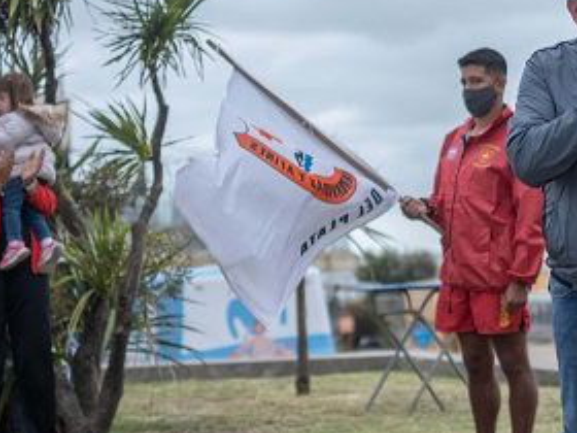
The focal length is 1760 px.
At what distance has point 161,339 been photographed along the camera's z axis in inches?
418

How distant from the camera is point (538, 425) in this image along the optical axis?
10.7 meters

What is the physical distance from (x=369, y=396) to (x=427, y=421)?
77.2 inches

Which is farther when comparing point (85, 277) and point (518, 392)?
point (85, 277)

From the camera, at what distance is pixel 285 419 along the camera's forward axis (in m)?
11.6

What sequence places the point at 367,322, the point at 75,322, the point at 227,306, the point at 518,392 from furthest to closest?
1. the point at 367,322
2. the point at 227,306
3. the point at 75,322
4. the point at 518,392

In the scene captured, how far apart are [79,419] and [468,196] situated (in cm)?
276

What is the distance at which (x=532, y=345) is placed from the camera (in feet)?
106

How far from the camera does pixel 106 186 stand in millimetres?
10700

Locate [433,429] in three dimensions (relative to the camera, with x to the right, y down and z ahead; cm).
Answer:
(88, 130, 1066)

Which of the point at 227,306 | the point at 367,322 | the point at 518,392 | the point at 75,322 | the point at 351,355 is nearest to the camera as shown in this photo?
the point at 518,392

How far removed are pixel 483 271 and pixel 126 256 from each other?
268 cm

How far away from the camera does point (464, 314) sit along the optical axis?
323 inches

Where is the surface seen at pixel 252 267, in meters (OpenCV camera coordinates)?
(-0.19, 0.27, 9.31)

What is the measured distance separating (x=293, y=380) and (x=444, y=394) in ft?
7.80

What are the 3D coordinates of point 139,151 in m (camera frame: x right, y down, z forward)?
(-0.83, -0.36, 9.88)

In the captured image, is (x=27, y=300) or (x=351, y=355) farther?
(x=351, y=355)

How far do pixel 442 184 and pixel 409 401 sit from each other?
4693 millimetres

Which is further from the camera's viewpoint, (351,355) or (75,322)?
(351,355)

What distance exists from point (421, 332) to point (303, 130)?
21213mm

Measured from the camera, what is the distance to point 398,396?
13.2 m

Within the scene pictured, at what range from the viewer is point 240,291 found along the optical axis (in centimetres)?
935

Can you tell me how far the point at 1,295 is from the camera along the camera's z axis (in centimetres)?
862
